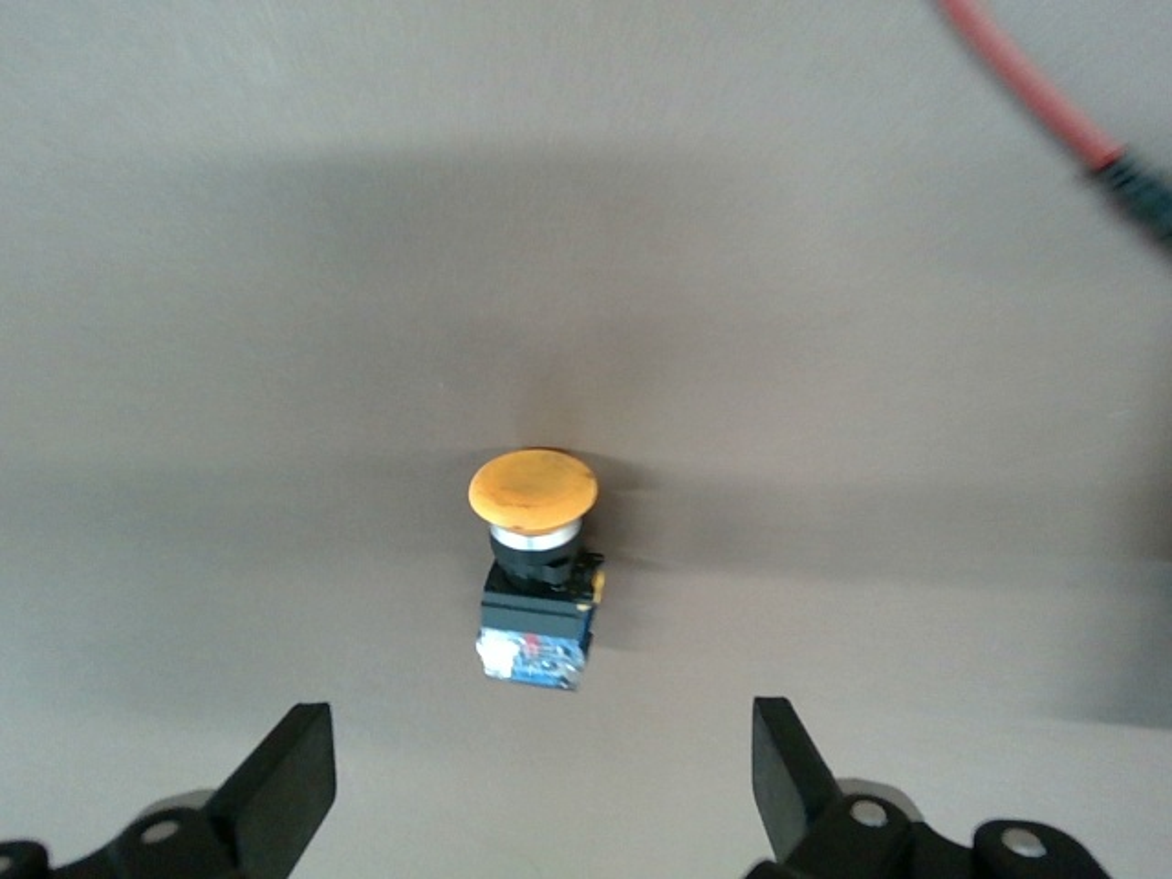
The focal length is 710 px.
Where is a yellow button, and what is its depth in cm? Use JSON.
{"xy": [531, 489], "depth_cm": 21.3}
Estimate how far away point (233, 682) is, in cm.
30.7
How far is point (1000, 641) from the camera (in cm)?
23.9
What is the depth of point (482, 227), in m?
0.201
